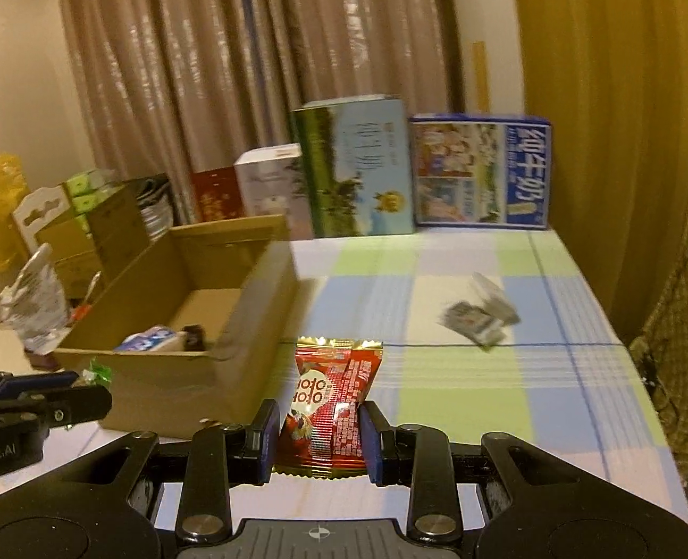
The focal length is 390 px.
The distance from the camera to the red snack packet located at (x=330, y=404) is 13.8 centimeters.
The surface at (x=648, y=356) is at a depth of 70.8 centimeters.
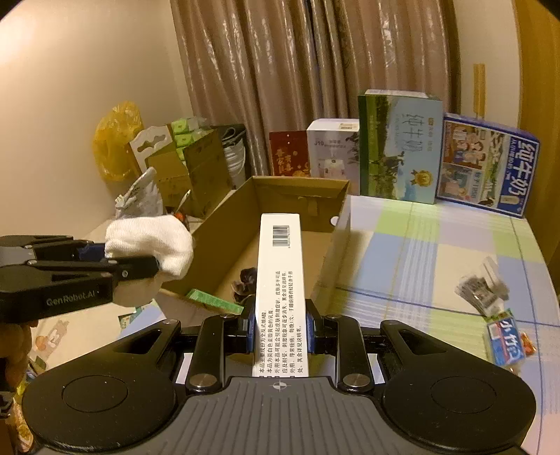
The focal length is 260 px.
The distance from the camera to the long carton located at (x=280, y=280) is 12.8 centimeters.
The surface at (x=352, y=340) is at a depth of 7.8 centimeters.
